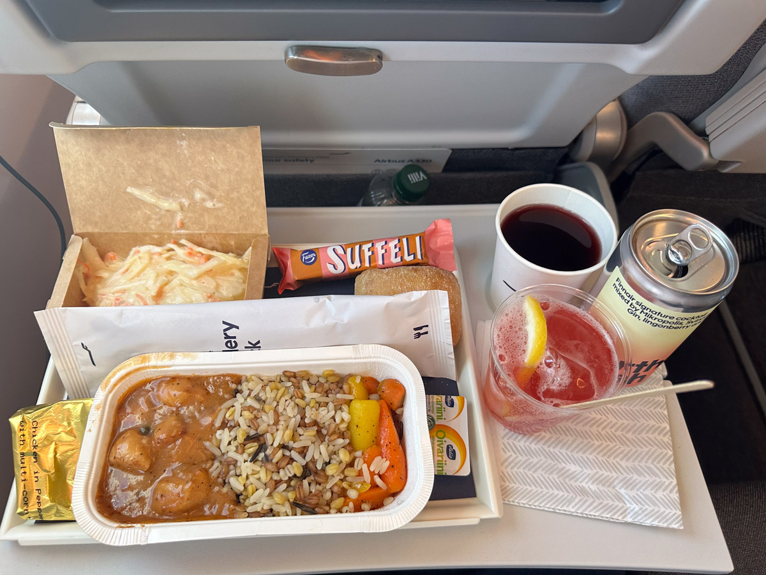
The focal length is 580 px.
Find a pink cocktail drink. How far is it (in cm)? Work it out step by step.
Position in the image: (560, 361)
Edge pixels: (493, 414), (604, 310)
Span in the image = sqrt((604 - 493)^2 + (414 - 310)^2) = 152 px
True span ≈ 8.3 cm
Depth = focal length * true span / span in the image = 580 * 8.3 / 152 = 31.7 cm
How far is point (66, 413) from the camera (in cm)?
31.5
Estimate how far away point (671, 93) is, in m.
0.423
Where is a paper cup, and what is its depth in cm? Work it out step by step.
Position in the image: (532, 273)
Edge pixels: (489, 285), (598, 202)
Span in the image = sqrt((598 - 489)^2 + (285 - 202)^2) = 137 px
True span ≈ 8.0 cm
Depth = focal length * true span / span in the image = 580 * 8.0 / 137 = 33.9 cm
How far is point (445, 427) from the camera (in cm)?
32.9
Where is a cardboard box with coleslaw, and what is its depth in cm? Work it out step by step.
Position in the image: (161, 202)
Edge pixels: (69, 203), (264, 199)
Span in the image = sqrt((264 - 69)^2 + (203 - 199)^2) = 195 px
True span ≈ 12.1 cm
Depth = focal length * true span / span in the image = 580 * 12.1 / 195 = 36.0 cm
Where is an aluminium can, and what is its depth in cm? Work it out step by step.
Position in the image: (665, 283)
Edge pixels: (628, 384), (697, 215)
Span in the image = sqrt((697 - 628)^2 + (384 - 215)^2) = 183 px
True span ≈ 9.0 cm
Depth = focal length * true span / span in the image = 580 * 9.0 / 183 = 28.5 cm
